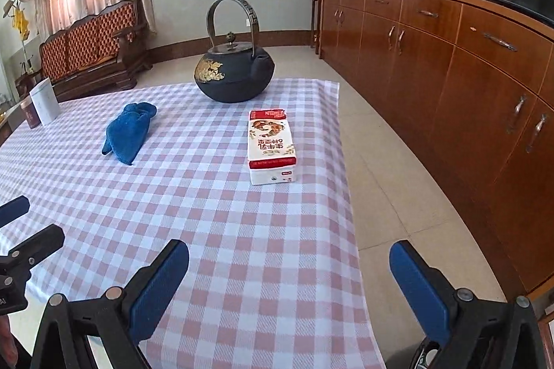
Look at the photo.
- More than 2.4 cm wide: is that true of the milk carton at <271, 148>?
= Yes.
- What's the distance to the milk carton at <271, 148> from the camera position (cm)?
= 26.0
